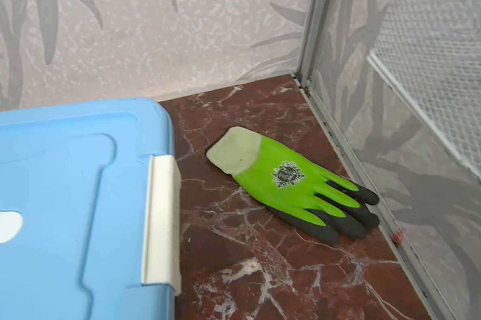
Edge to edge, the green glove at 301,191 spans 93 millimetres.
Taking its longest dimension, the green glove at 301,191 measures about 238 millimetres.
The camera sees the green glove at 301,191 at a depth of 373 millimetres.
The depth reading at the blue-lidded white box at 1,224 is 201 millimetres.
